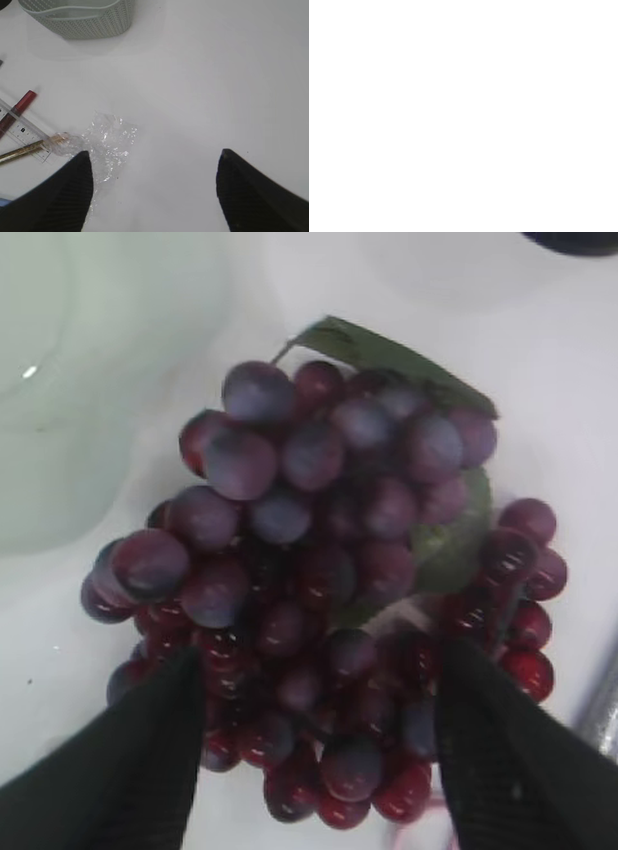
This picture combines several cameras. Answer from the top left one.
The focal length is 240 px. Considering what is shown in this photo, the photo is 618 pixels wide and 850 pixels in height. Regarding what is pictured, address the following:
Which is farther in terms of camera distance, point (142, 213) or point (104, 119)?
point (104, 119)

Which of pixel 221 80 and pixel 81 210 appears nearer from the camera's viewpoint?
pixel 81 210

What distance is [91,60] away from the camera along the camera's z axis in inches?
15.04

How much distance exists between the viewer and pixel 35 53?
39.1 cm

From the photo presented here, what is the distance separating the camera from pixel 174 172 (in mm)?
334

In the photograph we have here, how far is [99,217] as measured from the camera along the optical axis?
328 mm

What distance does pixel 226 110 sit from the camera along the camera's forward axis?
348 mm

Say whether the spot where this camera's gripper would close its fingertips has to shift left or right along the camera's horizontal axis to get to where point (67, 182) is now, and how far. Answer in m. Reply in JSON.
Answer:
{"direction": "left", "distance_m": 0.031}

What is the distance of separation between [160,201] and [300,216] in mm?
282

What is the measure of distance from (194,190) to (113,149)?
0.419 ft

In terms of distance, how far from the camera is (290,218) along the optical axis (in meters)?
0.064

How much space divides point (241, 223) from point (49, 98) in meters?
0.348

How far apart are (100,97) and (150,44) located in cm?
11.5

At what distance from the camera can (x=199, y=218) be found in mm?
319

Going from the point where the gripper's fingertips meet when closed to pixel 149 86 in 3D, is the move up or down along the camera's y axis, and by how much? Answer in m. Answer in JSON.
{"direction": "up", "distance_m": 0.057}

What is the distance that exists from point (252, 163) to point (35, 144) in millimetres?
308

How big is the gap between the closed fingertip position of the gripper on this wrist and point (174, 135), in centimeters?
22.7

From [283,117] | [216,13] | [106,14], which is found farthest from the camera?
[216,13]

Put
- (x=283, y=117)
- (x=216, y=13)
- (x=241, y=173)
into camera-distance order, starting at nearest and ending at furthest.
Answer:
(x=241, y=173)
(x=283, y=117)
(x=216, y=13)

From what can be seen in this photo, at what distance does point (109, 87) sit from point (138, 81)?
0.047m

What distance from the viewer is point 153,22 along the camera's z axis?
38.8cm

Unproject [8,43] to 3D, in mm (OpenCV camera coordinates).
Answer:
(-245, -107, 399)

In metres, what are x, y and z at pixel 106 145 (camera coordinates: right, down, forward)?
(-0.072, 0.056, 0.349)

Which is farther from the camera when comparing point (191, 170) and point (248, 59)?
point (248, 59)

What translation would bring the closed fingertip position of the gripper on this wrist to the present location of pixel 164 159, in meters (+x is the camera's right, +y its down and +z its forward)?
(0.014, 0.049, 0.218)

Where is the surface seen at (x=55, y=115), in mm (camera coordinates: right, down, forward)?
(-153, 12, 365)

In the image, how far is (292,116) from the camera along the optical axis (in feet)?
1.113
